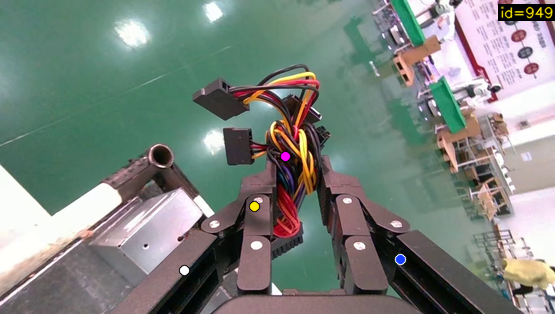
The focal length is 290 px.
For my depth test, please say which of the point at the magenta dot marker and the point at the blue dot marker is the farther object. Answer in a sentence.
The point at the magenta dot marker is deeper.
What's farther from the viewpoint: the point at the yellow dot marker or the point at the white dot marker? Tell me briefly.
The point at the yellow dot marker, I'd say.
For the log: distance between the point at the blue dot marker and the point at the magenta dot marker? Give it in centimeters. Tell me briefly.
About 7.1 centimeters.
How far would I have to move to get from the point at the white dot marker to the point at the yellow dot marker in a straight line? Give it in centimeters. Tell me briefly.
Approximately 3.6 centimeters.
